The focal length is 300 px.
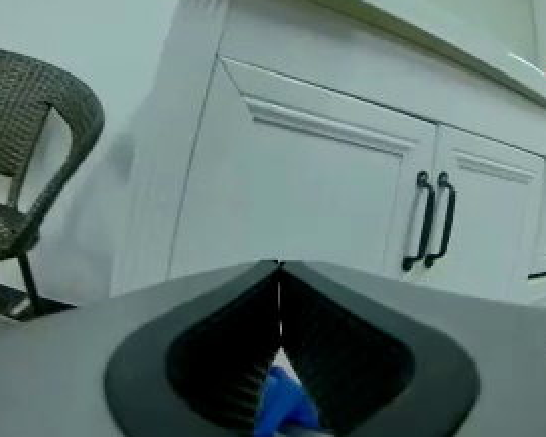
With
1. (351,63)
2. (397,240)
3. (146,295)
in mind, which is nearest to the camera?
(146,295)

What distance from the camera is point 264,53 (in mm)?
272

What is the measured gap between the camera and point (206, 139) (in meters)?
0.278

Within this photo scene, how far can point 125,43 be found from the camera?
635 mm

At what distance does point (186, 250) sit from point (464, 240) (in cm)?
37.6

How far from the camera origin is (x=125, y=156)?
0.701 metres

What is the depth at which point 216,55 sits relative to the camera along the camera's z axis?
0.851 ft

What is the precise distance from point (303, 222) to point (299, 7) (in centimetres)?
23.5

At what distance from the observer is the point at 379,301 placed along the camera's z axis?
3.49 inches

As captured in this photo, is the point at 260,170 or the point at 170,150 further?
the point at 260,170

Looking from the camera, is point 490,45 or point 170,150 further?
point 490,45

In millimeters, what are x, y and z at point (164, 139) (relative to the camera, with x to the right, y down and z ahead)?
(-101, -68, 266)

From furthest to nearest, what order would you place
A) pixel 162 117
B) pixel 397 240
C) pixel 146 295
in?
pixel 397 240 > pixel 162 117 > pixel 146 295

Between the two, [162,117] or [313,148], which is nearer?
[162,117]

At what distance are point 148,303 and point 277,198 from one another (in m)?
0.233

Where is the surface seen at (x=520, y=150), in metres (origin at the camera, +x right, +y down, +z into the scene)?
(0.420, -0.086, 0.423)

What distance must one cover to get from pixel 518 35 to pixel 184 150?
76.33 inches

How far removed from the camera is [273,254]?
328mm

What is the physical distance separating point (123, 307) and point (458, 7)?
1646 millimetres

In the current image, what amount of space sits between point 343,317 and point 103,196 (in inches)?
29.80

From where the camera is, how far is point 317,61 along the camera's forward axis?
0.948 ft

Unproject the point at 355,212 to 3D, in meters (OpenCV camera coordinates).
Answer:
(0.094, -0.004, 0.347)

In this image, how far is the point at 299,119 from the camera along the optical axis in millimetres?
299
